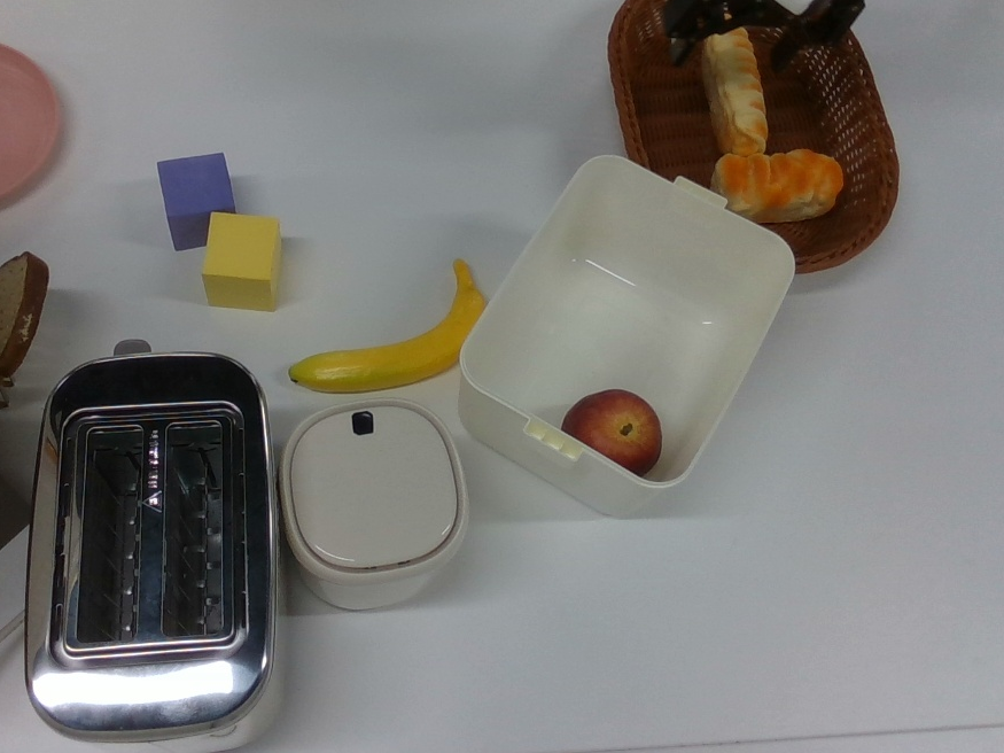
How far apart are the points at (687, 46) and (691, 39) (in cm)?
1.4
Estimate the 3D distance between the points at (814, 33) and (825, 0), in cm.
9.1
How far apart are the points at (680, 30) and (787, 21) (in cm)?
8.2
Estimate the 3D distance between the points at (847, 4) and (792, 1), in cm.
14.7
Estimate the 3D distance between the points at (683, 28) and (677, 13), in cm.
1.5
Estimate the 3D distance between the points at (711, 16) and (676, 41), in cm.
4.1
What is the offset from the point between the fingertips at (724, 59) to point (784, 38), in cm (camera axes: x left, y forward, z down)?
-4.6, -1.6, -1.3
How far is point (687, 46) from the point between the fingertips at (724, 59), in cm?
5.8
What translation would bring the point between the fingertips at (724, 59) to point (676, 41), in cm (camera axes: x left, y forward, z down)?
5.2, -3.1, -0.6
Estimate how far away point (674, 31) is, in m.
0.841
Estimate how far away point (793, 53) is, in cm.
87.4
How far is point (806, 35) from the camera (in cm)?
84.0
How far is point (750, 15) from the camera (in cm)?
81.0
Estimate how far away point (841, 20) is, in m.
0.829
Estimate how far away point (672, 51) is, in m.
0.878
